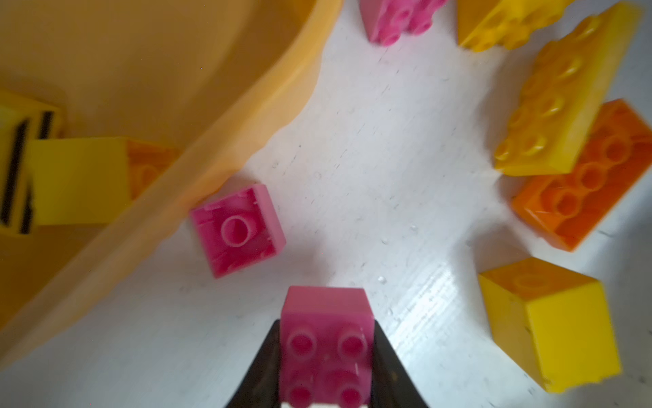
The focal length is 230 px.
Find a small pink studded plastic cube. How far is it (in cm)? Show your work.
Position in the image: (236, 223)
Opposite edges: (226, 196), (253, 264)
Apparent size = √((253 - 226)² + (264 - 196)²) = 73 px
Actual size ≈ 3.2 cm
Distance = focal length · actual size / apparent size = 230 · 3.2 / 73 = 10.1 cm
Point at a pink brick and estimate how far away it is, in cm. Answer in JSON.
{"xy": [390, 17], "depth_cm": 9.8}
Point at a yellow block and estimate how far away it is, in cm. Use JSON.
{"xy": [544, 303], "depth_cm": 9.4}
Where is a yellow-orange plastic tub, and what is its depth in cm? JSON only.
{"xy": [195, 75], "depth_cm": 11.9}
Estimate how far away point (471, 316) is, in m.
0.126
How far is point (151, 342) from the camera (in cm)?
13.0
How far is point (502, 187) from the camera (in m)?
0.122
